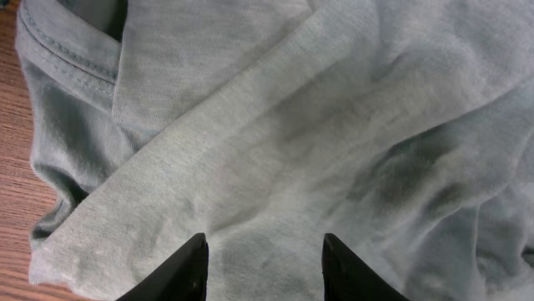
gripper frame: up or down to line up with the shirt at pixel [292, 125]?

Move the gripper up.

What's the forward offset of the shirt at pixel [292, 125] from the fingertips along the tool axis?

Roughly 4.6 cm.

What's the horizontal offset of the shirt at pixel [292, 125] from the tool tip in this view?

Best guess: 1.2 cm right.

